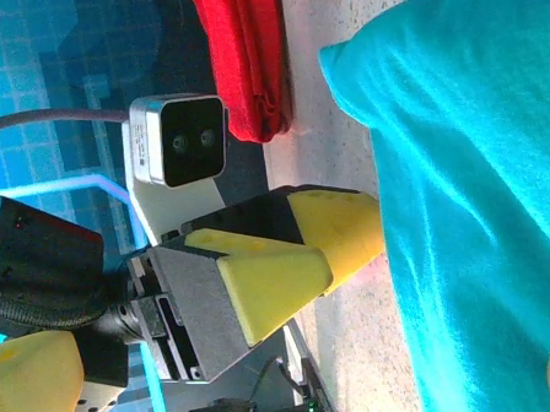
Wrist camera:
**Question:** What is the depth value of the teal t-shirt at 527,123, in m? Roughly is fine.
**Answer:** 0.08m

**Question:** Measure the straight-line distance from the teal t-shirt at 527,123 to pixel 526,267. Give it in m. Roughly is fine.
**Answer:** 0.03m

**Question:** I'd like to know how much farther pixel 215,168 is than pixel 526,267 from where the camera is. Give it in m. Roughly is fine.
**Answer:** 0.16m

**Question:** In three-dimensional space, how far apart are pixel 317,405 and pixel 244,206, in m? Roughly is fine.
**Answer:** 0.35m

